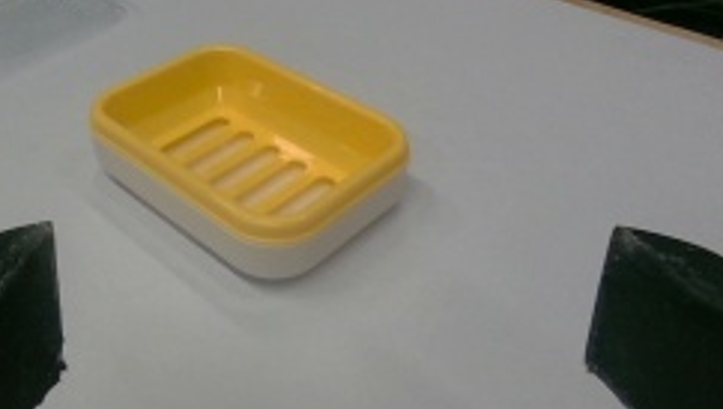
What distance is the spot at column 261, row 344 from the camera at? (in centimetres) Leave out the unit.
23.8
Estimate depth: the spot at column 709, row 174. (in centimetres) Leave out the unit.
34.7
If I'm looking through this camera, how far away is the spot at column 524, row 61? (in centimetres) Leave out the unit.
42.1
How much extra depth does the spot at column 425, row 234 have over the spot at column 691, row 270? (in centimetres) Leave out the unit.
21.0
Length of the straight line joining the spot at column 524, row 61 and the spot at column 425, row 234? (in centimetres) Leave out the unit.
17.8
